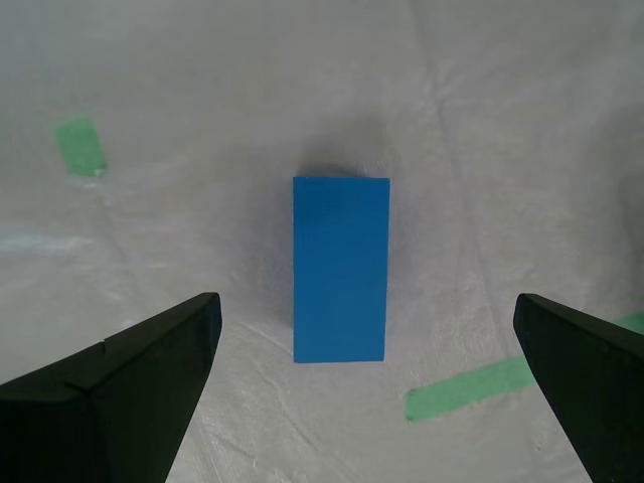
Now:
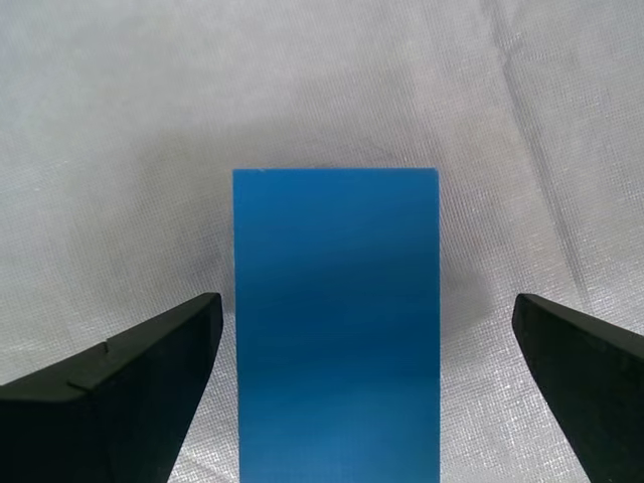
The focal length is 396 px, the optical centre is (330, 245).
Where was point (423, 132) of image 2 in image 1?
[388, 147]
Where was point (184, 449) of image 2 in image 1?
[249, 322]
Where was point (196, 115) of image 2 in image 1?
[259, 133]
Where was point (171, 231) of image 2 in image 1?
[243, 201]
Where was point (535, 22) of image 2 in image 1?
[456, 84]
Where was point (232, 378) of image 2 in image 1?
[277, 284]
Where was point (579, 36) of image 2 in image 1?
[481, 94]
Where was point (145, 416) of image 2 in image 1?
on the gripper
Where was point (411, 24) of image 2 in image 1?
[384, 83]
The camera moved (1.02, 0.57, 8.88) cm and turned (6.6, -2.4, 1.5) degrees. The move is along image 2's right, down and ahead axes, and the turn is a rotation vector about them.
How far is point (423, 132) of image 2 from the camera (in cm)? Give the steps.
Match in image 1: (388, 147)
Lens distortion: small
Corrected for the turn = (388, 147) rotated by (-6.6, 2.4, -1.5) degrees = (402, 192)
Shift in y = 192 − 132 = 60 px
Pixels from centre = 192 − 245 = -53 px
Depth = (focal length × move down − pixels from centre × move ahead) ÷ shift = (396 × 0.57 − (-53) × 8.88) ÷ 60 = (225.72 − (-470.64)) ÷ 60 = 696.36 ÷ 60 = 11.6 cm
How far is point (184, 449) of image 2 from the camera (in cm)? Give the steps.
Match in image 1: (249, 322)
Lens distortion: small
Corrected for the turn = (249, 322) rotated by (-6.6, 2.4, -1.5) degrees = (267, 372)
Shift in x = 267 − 184 = 83 px
Pixels from centre = 267 − 330 = -63 px
Depth = (focal length × move right − pixels from centre × move ahead) ÷ shift = (396 × 1.02 − (-63) × 8.88) ÷ 83 = (403.92 − (-559.44)) ÷ 83 = 963.36 ÷ 83 = 11.6 cm
